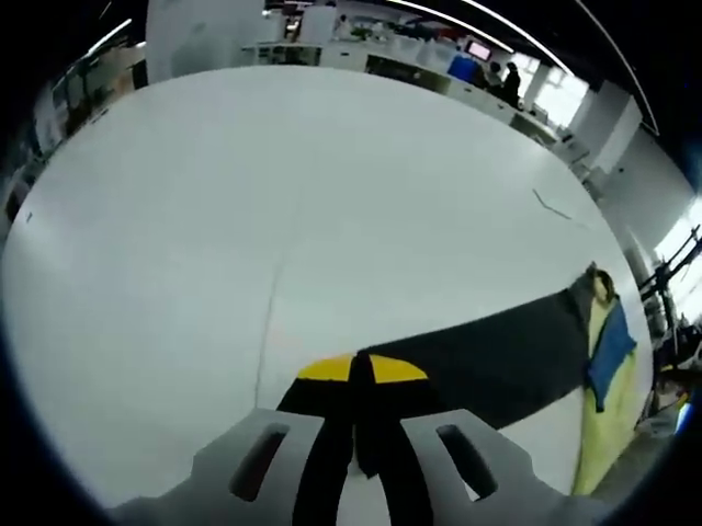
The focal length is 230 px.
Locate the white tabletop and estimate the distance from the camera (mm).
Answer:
(308, 197), 220 mm

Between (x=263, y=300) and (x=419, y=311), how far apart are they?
11.8cm

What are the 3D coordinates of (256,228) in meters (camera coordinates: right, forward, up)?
(-0.090, 0.187, 0.025)

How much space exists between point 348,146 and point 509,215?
0.26m

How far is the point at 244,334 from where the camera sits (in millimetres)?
137

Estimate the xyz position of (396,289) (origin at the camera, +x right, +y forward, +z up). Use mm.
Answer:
(29, 184, -26)

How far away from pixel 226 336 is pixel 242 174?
0.575ft

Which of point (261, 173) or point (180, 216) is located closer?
point (180, 216)

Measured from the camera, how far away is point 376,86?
1.820ft

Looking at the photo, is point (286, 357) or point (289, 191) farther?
point (289, 191)

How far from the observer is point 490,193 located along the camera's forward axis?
31.5 centimetres

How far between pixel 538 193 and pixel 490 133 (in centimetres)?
28.7

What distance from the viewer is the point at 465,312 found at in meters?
0.18

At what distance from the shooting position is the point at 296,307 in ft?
0.52

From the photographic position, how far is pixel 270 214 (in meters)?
0.20

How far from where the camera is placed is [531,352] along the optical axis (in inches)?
6.66

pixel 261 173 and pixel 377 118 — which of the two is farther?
pixel 377 118

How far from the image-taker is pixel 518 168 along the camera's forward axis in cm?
43.8
